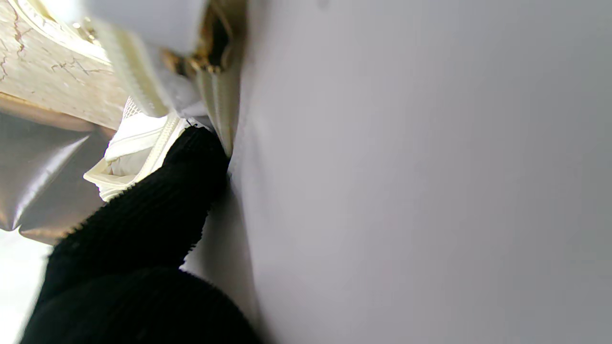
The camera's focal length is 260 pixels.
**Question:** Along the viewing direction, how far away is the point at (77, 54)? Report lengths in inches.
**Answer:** 10.8 in

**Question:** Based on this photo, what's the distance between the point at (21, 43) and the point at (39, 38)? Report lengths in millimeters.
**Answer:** 51 mm

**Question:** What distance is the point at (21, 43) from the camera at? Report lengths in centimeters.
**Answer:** 28.9 cm

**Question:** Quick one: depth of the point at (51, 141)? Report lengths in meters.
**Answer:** 0.471 m

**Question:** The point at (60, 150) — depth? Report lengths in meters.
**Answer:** 0.465 m

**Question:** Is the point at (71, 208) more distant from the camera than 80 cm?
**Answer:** no

